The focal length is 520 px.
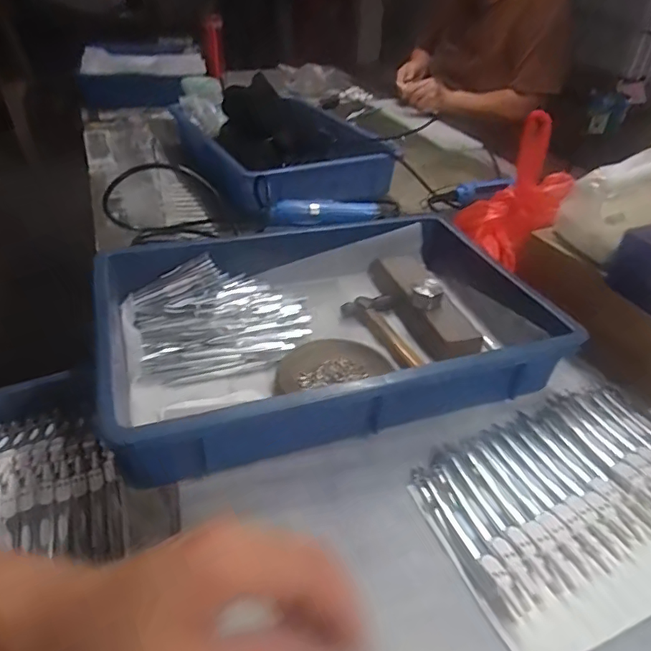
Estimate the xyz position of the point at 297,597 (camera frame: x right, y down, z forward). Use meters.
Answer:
(-0.012, 0.115, 0.222)

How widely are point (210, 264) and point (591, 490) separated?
43.3 cm

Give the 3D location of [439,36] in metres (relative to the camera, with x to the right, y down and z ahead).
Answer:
(0.280, -0.714, 1.292)

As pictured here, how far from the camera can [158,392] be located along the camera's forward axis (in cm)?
49.5

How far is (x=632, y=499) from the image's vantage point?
1.355 feet

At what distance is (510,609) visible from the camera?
1.135 feet

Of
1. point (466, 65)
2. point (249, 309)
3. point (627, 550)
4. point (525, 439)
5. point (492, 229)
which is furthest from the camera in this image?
point (466, 65)

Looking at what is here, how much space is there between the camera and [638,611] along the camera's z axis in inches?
13.95

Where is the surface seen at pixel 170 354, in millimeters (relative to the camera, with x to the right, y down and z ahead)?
(-157, 29, 531)

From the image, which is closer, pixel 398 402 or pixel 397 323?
pixel 398 402

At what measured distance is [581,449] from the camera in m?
0.459

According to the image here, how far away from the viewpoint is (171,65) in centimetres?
121.3

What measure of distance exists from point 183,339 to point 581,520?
0.393m

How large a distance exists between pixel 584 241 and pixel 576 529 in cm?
30.4

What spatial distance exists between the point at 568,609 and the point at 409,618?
10.8 centimetres

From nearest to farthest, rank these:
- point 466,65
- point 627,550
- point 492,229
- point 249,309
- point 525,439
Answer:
1. point 627,550
2. point 525,439
3. point 249,309
4. point 492,229
5. point 466,65

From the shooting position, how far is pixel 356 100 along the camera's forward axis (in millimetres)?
1350

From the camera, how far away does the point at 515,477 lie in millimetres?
432

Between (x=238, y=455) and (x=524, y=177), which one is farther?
(x=524, y=177)

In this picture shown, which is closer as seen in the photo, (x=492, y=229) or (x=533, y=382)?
(x=533, y=382)

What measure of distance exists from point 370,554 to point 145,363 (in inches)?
11.16

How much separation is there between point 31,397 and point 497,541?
21.22 inches

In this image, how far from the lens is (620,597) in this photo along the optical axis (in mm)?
361
